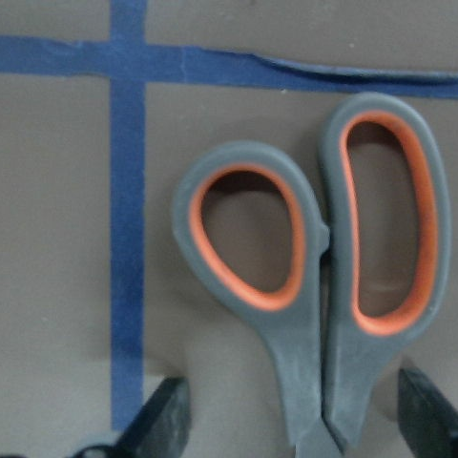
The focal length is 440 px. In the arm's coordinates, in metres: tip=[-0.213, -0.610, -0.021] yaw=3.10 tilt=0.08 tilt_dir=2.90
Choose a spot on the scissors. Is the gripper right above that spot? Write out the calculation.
Scissors: at (323, 412)
Going straight down, the gripper lands at: (289, 389)
Gap right in the picture: about 0.007 m
Gap up in the picture: about 0.004 m
Picture right, in the arm's axes = (cos(yaw), sin(yaw)) = (cos(3.10), sin(3.10)) = (-0.999, 0.042)
Picture up, in the arm's axes = (-sin(yaw), cos(yaw)) = (-0.042, -0.999)
Move = gap right * picture right + gap up * picture up = 0.007 * (-0.999, 0.042) + 0.004 * (-0.042, -0.999) = (-0.007, -0.004) m
Target = tip + move = (-0.213, -0.610) + (-0.007, -0.004) = (-0.220, -0.614) m
Length of the move = sqrt((-0.007)^2 + (-0.004)^2) = 0.008 m
Lined up (within 0.02 m)? 0.008 < 0.02, so yes
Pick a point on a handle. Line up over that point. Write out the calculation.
Handle: at (364, 341)
Going straight down, the gripper lands at: (289, 389)
Gap right in the picture: about 0.019 m
Gap up in the picture: about 0.028 m
Picture right, in the arm's axes = (cos(yaw), sin(yaw)) = (cos(3.10), sin(3.10)) = (-0.999, 0.042)
Picture up, in the arm's axes = (-sin(yaw), cos(yaw)) = (-0.042, -0.999)
Move = gap right * picture right + gap up * picture up = 0.019 * (-0.999, 0.042) + 0.028 * (-0.042, -0.999) = (-0.020, -0.027) m
Target = tip + move = (-0.213, -0.610) + (-0.020, -0.027) = (-0.233, -0.637) m
Length of the move = sqrt((-0.020)^2 + (-0.027)^2) = 0.034 m
Lined up before moving (within 0.02 m)? 0.034 >= 0.02, so no
